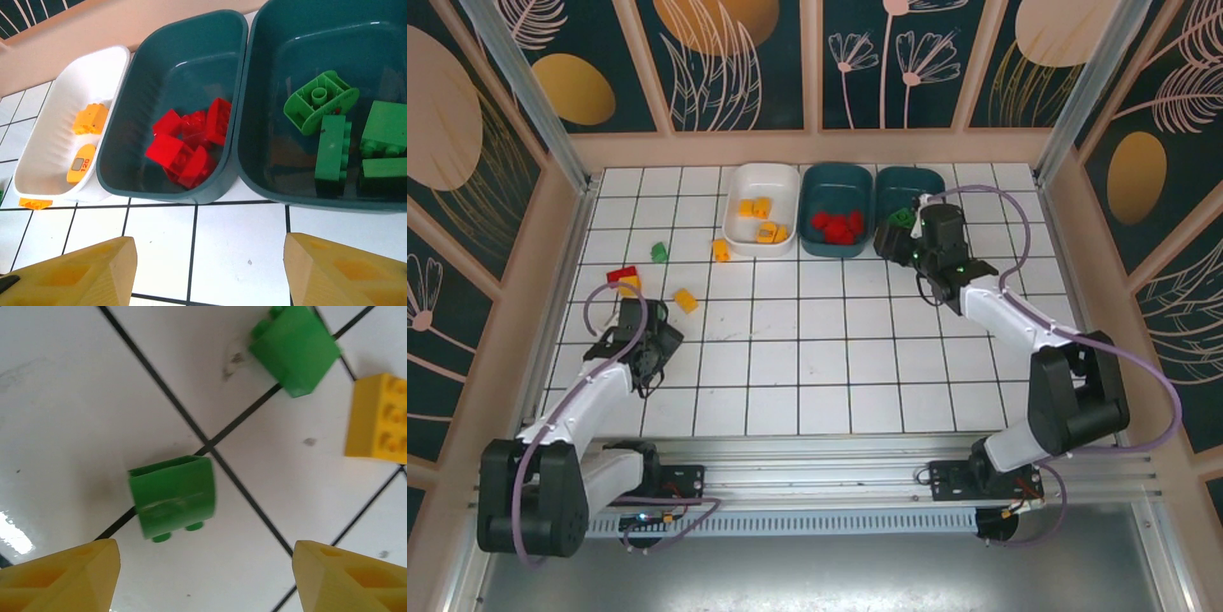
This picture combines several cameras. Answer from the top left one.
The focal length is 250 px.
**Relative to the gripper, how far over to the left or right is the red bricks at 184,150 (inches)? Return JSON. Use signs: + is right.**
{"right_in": -0.9}

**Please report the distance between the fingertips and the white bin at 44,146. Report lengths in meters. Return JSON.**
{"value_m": 0.396}

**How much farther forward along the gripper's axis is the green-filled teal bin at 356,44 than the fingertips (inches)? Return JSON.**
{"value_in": 9.6}

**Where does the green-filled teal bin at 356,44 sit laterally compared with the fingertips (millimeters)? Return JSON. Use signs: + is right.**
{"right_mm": 172}

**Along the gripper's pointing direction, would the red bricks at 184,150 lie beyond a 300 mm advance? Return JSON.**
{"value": false}

